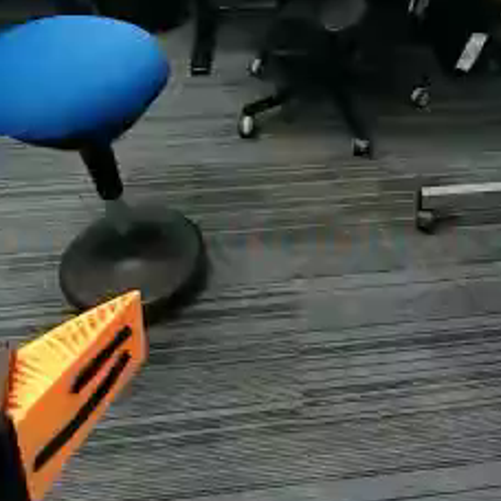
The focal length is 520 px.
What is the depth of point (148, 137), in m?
1.644
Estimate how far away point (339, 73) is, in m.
1.730
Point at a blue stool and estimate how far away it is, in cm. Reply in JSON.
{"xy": [67, 82], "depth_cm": 78.1}
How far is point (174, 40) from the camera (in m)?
2.142
